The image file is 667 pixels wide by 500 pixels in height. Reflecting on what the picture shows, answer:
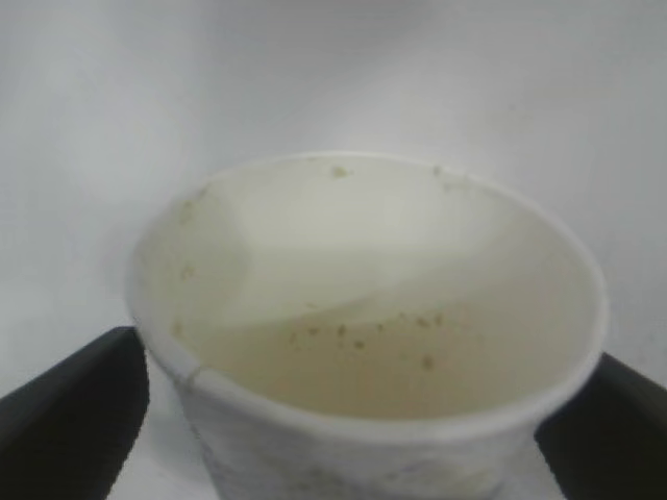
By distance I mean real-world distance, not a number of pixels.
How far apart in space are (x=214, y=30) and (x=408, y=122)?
2.61 inches

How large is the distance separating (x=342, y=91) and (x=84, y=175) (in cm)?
10.7

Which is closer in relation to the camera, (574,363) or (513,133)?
(574,363)

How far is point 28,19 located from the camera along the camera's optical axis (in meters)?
0.185

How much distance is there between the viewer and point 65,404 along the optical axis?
0.296 ft

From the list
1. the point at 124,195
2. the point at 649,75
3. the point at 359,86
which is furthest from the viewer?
the point at 124,195

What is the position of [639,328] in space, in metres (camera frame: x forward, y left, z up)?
(0.164, -0.091, -0.028)

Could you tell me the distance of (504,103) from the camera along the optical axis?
0.150 meters

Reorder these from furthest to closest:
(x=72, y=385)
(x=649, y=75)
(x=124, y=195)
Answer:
1. (x=124, y=195)
2. (x=649, y=75)
3. (x=72, y=385)

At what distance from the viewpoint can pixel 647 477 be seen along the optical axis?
0.080m

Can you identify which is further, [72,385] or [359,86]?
[359,86]

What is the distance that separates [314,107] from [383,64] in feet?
0.083

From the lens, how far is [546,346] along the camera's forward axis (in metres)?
0.114

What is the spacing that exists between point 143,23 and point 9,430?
13.6cm

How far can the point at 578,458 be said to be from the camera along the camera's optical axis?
0.101m

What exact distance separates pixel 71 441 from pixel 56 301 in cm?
16.4

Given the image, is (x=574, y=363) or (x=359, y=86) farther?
(x=359, y=86)

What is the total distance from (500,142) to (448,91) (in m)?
0.021

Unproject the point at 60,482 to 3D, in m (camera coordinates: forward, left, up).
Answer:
(0.089, 0.046, -0.040)

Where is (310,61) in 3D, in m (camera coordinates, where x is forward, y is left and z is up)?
(0.162, 0.009, 0.052)

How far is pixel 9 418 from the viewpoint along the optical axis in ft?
0.267

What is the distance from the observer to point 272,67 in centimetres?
16.6

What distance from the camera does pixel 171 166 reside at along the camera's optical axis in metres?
0.191
